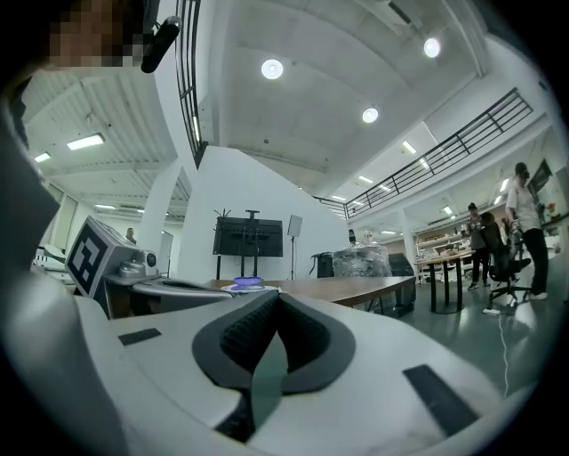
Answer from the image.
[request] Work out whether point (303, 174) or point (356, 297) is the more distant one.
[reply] I'd go with point (303, 174).
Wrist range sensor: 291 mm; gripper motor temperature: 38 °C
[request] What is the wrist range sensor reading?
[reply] The wrist range sensor reads 291 mm.
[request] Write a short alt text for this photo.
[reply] Fisheye view past a gripper's jaws into a bright, high-ceilinged workspace with tables and a few people.
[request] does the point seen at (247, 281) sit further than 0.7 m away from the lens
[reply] no
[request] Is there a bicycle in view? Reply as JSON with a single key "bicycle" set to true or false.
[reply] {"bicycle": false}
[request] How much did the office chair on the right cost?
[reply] The photo doesn't show what the chair cost, so I can't tell.
